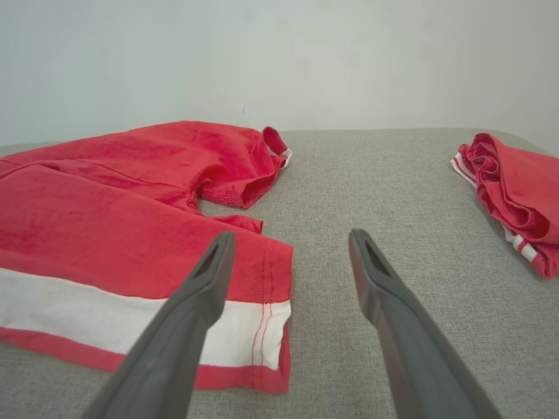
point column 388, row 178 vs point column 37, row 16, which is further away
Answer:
Point column 37, row 16
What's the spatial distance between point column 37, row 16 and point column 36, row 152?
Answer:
49.7 cm
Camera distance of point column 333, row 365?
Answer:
15.6 cm
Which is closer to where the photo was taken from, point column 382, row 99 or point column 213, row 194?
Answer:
Point column 213, row 194
